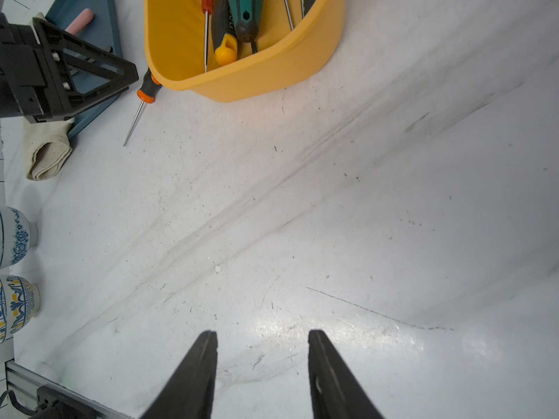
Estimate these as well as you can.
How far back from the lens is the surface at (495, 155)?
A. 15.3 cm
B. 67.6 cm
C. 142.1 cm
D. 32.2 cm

A.

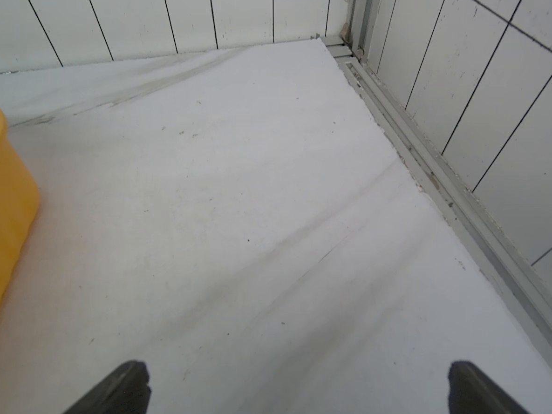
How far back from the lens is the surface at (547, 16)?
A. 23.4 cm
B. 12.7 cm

A.

